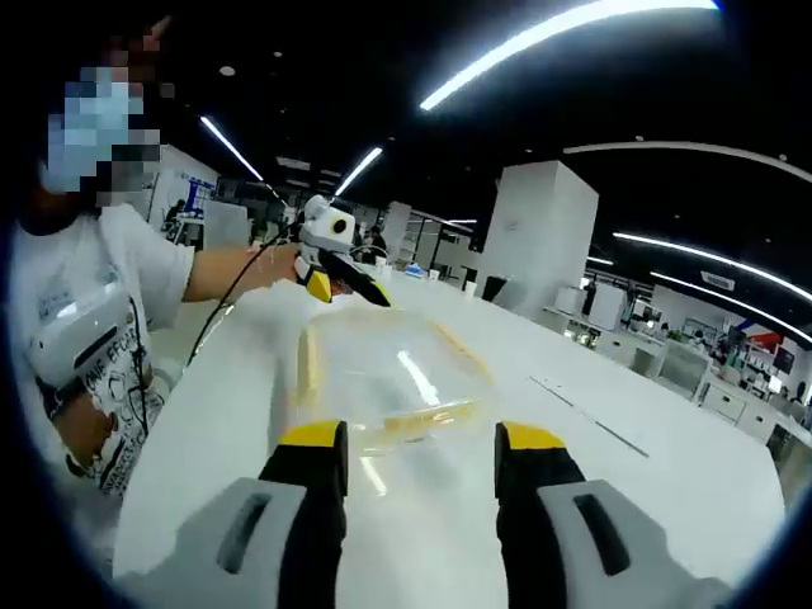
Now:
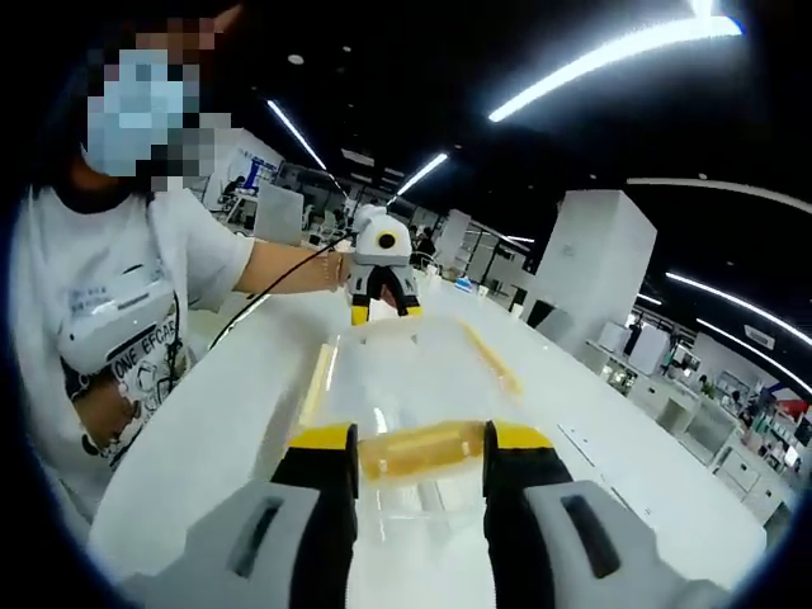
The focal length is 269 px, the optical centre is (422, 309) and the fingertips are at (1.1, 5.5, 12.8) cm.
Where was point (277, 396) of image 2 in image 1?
[267, 393]
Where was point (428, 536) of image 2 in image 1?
[425, 484]
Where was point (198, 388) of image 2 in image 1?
[186, 399]
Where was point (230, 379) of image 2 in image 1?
[215, 383]
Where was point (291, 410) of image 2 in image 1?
[283, 403]
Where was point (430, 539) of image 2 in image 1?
[428, 486]
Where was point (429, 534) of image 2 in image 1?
[426, 483]
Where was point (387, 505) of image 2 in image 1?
[381, 466]
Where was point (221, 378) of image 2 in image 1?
[207, 384]
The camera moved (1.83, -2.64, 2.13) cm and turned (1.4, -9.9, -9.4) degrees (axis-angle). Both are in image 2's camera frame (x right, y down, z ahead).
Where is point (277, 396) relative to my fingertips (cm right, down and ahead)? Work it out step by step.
Match in image 1: (267, 393)
Lens distortion: too large to triangulate
Estimated depth ≈ 25.7 cm
Right of the camera ≈ -16.2 cm
Down from the camera ≈ 9.7 cm
From the fingertips = (right, down, depth) − fingertips = (-16.2, 9.7, 25.7) − (1.1, 5.5, 12.8) = (-17.3, 4.2, 12.9) cm
Would the fingertips close on that exact spot? no
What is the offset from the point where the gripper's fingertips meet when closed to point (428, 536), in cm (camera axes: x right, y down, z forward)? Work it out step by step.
Match in image 1: (425, 484)
Lens distortion: too large to triangulate
Estimated depth ≈ 16.3 cm
Right of the camera ≈ 0.5 cm
Down from the camera ≈ 18.7 cm
From the fingertips = (right, down, depth) − fingertips = (0.5, 18.7, 16.3) − (1.1, 5.5, 12.8) = (-0.6, 13.2, 3.5) cm
Would the fingertips close on that exact spot? no
